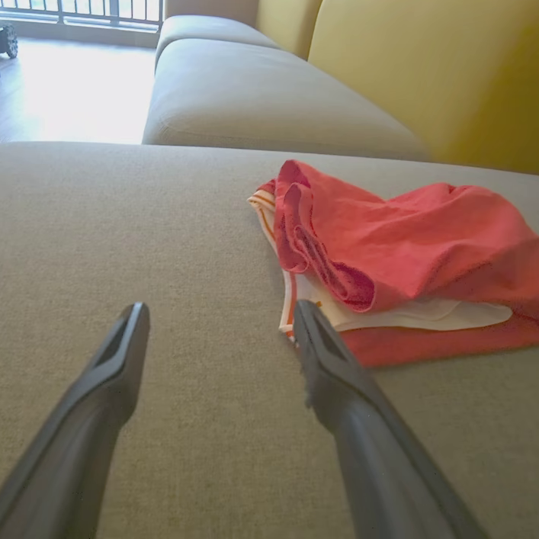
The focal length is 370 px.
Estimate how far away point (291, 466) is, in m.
0.185
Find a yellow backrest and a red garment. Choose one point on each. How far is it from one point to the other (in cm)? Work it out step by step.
Yellow backrest: pixel (467, 59), depth ≈ 70.1 cm
Red garment: pixel (484, 259), depth ≈ 21.8 cm
Gap in the image plane ≈ 52.7 cm
Depth gap = 70.1 - 21.8 = 48.3 cm
Distance = sqrt(gap in the image plane^2 + depth gap^2) = sqrt(52.7^2 + 48.3^2) = 71.5 cm
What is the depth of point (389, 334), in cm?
22.1
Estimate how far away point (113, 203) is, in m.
0.331
